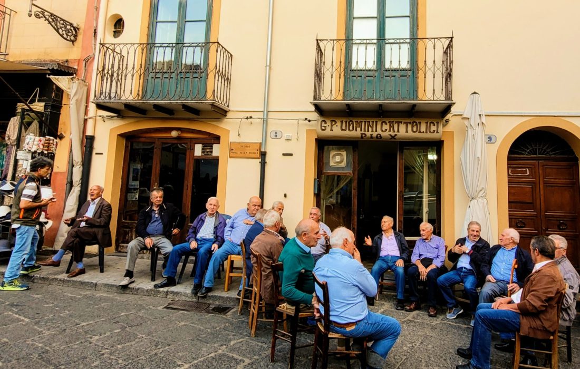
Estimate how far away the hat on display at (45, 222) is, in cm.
647.7
